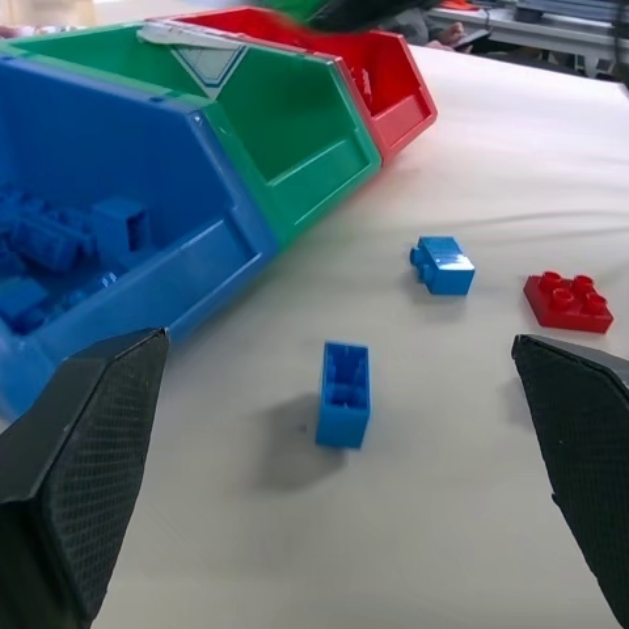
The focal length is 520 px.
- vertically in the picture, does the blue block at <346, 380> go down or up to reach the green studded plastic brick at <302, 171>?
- Up
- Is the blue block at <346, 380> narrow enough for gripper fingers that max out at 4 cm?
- Yep
